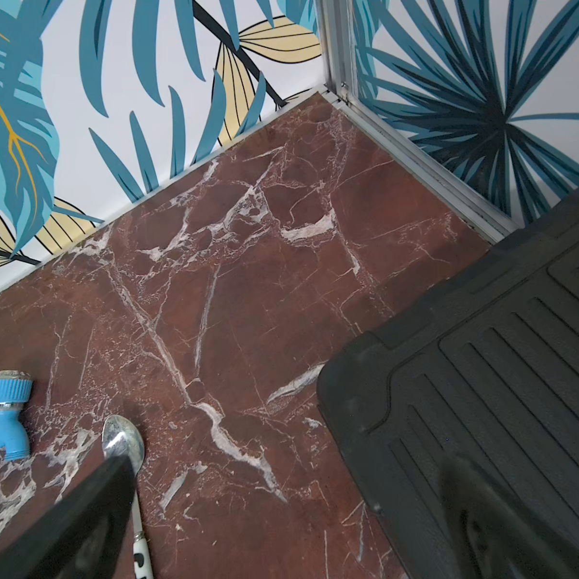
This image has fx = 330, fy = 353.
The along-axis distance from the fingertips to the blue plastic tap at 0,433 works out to 165 millimetres.
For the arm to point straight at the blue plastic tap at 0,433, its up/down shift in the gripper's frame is 182 millimetres down.
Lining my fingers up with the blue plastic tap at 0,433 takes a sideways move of 288 millimetres to the left.
